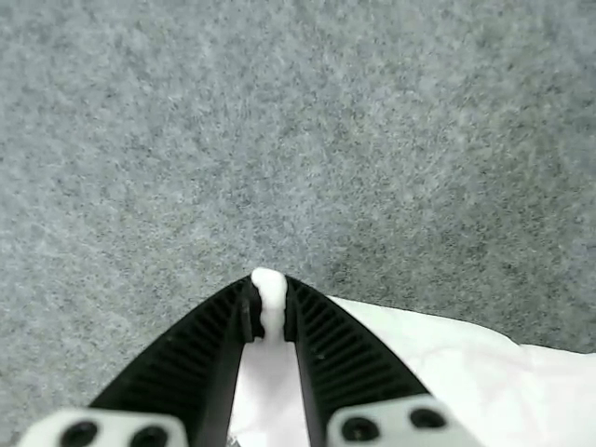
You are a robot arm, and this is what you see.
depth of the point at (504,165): 16 cm
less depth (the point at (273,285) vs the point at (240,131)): the point at (273,285)
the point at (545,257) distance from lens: 17 cm
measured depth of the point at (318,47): 15 cm
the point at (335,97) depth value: 15 cm
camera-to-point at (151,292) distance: 17 cm
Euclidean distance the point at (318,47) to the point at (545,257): 12 cm
